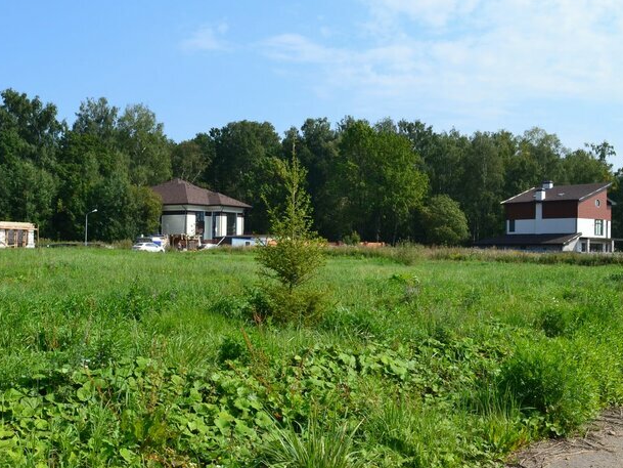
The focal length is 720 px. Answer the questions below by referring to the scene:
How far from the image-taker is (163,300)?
13.5 meters

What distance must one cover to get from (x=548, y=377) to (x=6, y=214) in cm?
6996

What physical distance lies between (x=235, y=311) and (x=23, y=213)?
6380 cm

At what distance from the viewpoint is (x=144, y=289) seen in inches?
587

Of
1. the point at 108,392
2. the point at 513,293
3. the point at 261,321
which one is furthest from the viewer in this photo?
the point at 513,293

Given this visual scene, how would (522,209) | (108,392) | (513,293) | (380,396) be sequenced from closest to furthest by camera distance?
(108,392) → (380,396) → (513,293) → (522,209)

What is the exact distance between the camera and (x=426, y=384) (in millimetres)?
8228

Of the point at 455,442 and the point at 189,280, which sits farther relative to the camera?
the point at 189,280

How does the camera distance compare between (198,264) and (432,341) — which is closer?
(432,341)

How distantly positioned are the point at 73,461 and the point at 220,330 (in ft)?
18.4

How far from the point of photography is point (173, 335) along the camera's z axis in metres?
9.26

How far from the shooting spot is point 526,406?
808cm

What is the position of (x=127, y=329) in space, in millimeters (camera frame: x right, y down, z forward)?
(-2382, 1234, 9172)

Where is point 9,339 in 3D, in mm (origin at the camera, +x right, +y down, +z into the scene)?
(-3641, 1274, 8409)

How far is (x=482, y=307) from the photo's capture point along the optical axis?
1520 centimetres

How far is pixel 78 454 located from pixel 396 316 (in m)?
8.12

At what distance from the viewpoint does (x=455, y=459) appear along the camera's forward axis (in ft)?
20.8

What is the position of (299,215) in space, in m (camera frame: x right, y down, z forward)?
(-0.24, -0.34, 13.47)

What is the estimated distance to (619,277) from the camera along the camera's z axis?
3039 centimetres

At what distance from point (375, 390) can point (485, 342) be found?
10.6 feet

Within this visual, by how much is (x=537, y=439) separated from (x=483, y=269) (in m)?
28.3

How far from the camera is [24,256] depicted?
3377 centimetres

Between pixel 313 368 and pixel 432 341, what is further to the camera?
pixel 432 341
